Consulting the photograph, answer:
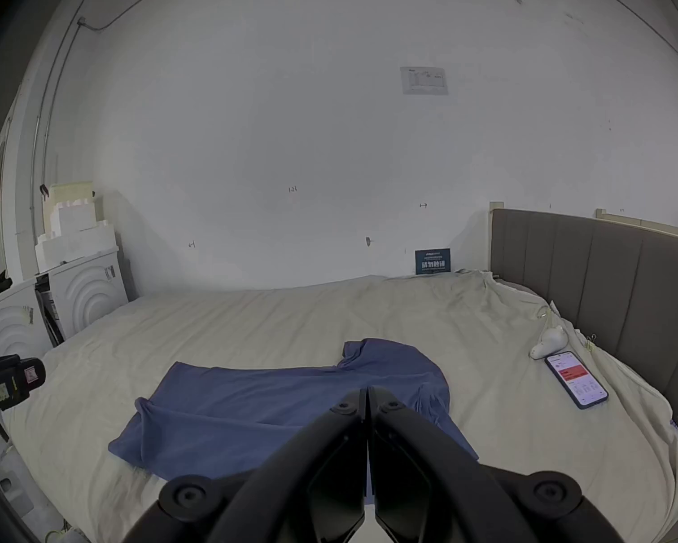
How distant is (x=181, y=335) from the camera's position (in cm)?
75.6

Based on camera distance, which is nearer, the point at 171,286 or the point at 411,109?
the point at 411,109

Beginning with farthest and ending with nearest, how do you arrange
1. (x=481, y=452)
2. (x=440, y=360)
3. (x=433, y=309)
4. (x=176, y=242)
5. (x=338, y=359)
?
(x=176, y=242), (x=433, y=309), (x=338, y=359), (x=440, y=360), (x=481, y=452)

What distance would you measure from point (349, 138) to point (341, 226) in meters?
0.419

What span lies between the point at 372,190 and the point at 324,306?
58.4 centimetres

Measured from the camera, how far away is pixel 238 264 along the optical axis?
1.292 metres

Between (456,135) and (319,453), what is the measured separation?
1.298 meters

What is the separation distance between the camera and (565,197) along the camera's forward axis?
3.222 feet

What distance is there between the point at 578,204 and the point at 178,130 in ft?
7.580

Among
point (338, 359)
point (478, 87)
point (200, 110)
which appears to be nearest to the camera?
point (338, 359)

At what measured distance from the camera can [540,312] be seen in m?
0.559

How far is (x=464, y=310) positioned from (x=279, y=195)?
952 mm

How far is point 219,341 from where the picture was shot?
2.324ft

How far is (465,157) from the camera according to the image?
3.378ft

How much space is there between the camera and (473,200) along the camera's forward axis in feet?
3.530

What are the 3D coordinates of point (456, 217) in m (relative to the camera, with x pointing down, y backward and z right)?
(-0.264, -1.107, 0.552)

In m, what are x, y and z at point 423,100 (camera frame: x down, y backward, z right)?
(-0.814, -0.987, 0.371)

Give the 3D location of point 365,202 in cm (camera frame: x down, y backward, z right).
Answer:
(-31.7, -114.7, 11.6)

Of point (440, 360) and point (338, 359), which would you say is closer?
point (440, 360)

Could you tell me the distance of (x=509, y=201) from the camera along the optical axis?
104.6 centimetres

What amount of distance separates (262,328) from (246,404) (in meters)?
0.348

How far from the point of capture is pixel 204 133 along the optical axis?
1.139m
